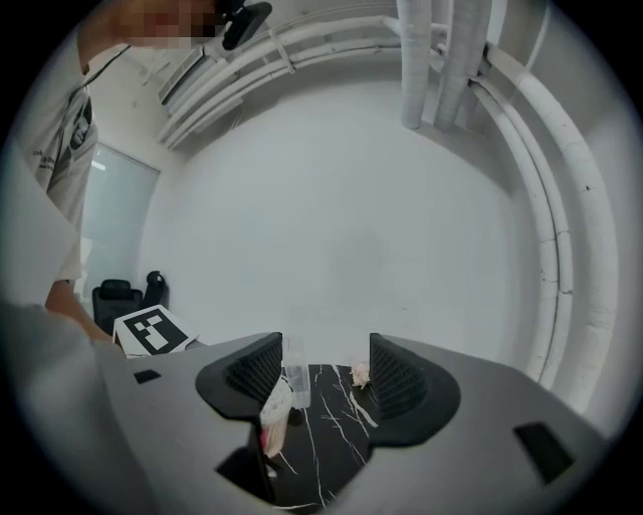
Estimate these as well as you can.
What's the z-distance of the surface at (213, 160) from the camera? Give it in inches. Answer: about 49.2 inches
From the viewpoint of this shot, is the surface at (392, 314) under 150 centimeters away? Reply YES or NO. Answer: YES
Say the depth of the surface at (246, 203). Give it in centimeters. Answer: about 95.6 centimeters
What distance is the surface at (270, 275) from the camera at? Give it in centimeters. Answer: about 81.3 centimeters
